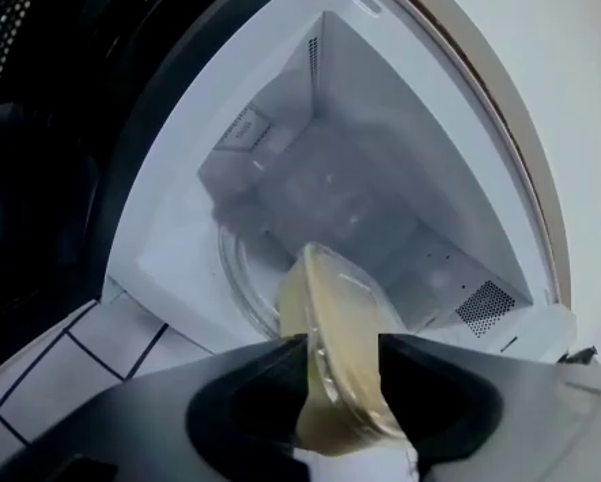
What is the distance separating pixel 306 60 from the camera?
0.335 ft

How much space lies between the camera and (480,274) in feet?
0.62

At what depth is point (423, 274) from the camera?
27.6 cm

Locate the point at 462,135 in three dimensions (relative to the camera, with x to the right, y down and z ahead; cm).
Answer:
(8.0, -5.4, 7.6)

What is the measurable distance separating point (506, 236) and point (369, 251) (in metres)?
0.29

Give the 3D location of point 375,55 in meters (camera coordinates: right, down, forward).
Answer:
(0.031, -0.087, 0.071)

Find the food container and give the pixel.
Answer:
(335, 356)

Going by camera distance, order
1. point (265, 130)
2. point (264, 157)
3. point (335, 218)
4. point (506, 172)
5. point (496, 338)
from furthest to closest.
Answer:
point (335, 218), point (264, 157), point (265, 130), point (496, 338), point (506, 172)

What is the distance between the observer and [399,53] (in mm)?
66

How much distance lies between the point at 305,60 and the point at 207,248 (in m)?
0.16

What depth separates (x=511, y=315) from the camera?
0.13 metres

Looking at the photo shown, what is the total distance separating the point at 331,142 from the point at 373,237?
0.634 ft

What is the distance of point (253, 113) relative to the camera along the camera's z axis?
18.5 centimetres

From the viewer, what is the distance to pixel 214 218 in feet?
0.69

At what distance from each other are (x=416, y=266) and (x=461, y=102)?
279 millimetres

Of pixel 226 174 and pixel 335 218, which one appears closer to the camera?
pixel 226 174

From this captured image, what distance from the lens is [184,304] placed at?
0.435 ft
